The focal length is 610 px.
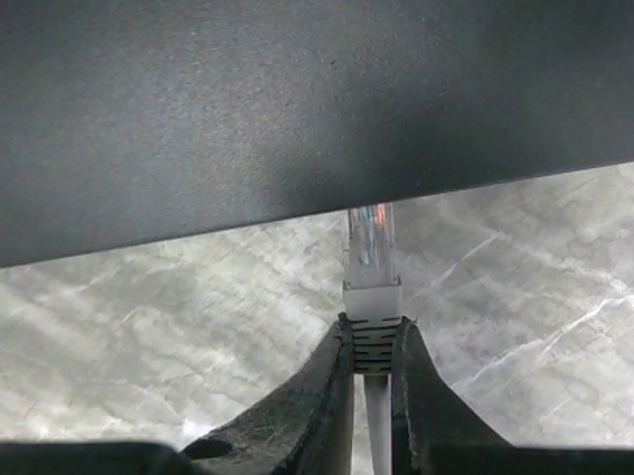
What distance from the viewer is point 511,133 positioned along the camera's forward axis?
0.110 metres

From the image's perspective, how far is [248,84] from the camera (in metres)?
0.113

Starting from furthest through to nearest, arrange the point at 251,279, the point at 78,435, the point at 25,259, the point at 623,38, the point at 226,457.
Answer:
the point at 78,435
the point at 251,279
the point at 25,259
the point at 623,38
the point at 226,457

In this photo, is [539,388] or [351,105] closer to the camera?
[351,105]

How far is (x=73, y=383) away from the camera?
170 millimetres

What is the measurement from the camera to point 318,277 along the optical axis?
152 mm

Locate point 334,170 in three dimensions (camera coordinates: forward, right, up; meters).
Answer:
(0.117, 0.003, 0.013)

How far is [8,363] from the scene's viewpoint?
170 millimetres

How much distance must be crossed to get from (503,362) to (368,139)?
2.98 inches

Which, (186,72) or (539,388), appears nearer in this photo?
(186,72)

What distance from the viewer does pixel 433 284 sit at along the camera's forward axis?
0.490 feet

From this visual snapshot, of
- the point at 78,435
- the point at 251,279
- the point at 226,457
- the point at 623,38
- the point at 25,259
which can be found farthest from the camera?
the point at 78,435

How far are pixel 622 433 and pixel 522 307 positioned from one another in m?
0.050

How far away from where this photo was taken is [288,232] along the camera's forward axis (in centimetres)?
14.9

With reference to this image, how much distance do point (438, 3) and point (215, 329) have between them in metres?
0.096

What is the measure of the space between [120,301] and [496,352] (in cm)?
9.6

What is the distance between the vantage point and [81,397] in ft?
0.564

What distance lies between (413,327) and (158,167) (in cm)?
6.3

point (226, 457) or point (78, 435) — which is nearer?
point (226, 457)

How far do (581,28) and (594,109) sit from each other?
0.047ft

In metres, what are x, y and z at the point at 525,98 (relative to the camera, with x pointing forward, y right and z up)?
(0.108, 0.038, 0.025)

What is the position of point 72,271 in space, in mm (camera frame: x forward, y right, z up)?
(159, -60, -9)

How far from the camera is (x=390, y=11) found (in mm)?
106
